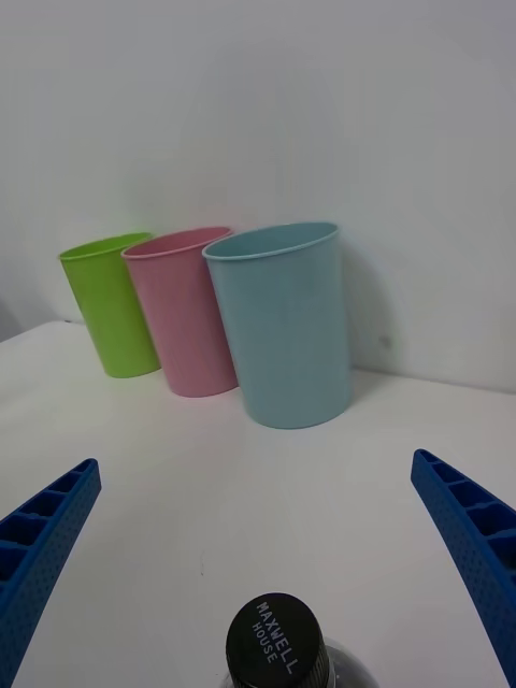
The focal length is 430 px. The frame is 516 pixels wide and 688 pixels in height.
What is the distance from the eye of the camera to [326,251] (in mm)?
448

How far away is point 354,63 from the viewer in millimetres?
452

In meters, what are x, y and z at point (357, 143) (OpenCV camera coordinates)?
(0.120, -0.236, 0.486)

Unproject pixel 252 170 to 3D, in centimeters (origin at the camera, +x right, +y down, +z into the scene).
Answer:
(-0.2, -24.6, 58.5)

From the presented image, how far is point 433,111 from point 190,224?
1.301 ft

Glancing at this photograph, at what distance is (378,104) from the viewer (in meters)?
0.456

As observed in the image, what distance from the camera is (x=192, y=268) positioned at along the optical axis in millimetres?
545

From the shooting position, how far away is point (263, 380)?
0.503 meters

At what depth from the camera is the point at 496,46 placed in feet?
1.246

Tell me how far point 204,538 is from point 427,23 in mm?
533

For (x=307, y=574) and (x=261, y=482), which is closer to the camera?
(x=307, y=574)

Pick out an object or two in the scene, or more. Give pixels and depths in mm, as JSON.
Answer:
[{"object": "black cap", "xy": [275, 642], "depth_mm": 124}]

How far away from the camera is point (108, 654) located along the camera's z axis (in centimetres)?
31.0

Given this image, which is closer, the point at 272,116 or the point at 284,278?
the point at 284,278

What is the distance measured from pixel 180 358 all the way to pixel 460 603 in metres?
0.429

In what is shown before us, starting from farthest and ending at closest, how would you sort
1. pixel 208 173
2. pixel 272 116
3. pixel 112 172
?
pixel 112 172 → pixel 208 173 → pixel 272 116

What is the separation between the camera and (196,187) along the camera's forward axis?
0.657 metres

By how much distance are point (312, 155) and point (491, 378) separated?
354 millimetres
